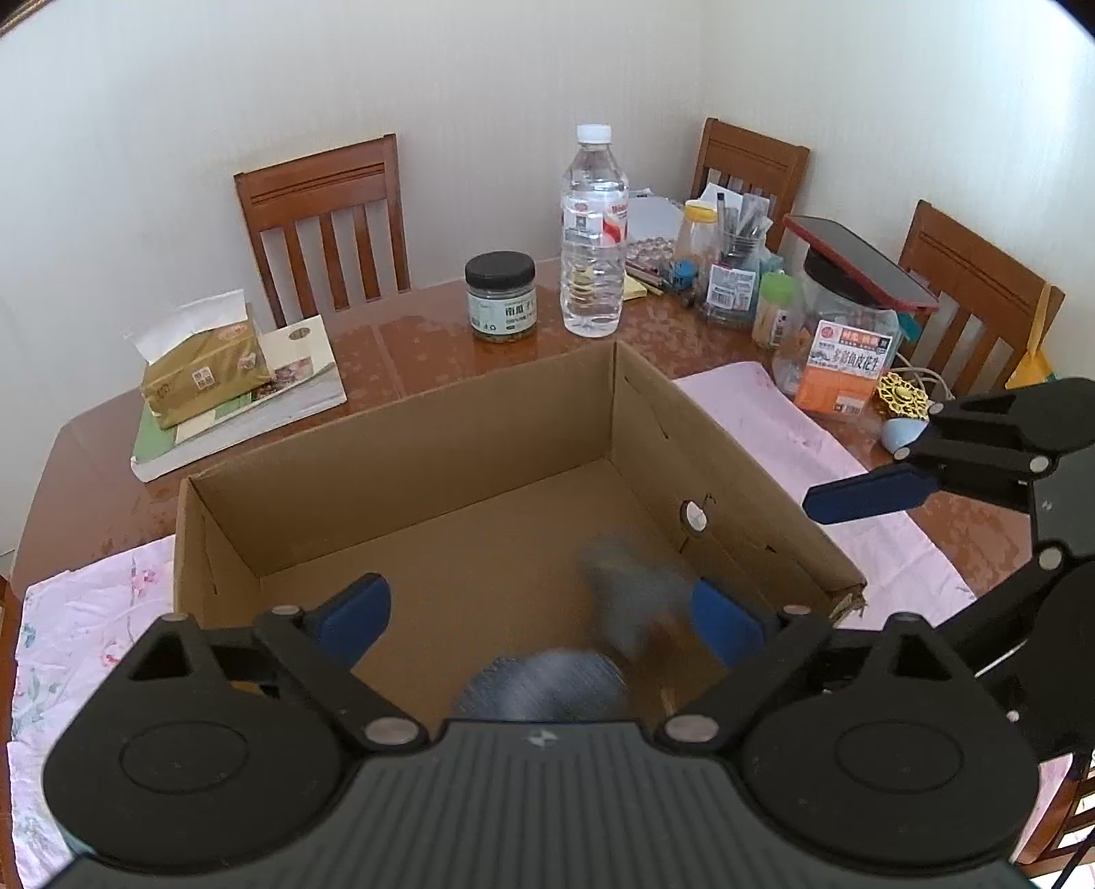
> What distance is the dark-lidded jar at (500, 296) from the camera at?
(1) 48 centimetres
(2) 29 centimetres
1
> What distance is the open cardboard box at (439, 452) from the camera at?
(1) 16 centimetres
(2) 31 centimetres
2
> What distance is the tissue box at (206, 370) from the camera at?
(1) 39 centimetres
(2) 65 centimetres
1
> What is the direct line distance between the open cardboard box at (439, 452) and the dark-lidded jar at (500, 296)?
(1) 35 centimetres
(2) 23 centimetres
2
> Quick check: width of the dark-lidded jar at (500, 296)?
(1) 13 centimetres
(2) 7 centimetres
2
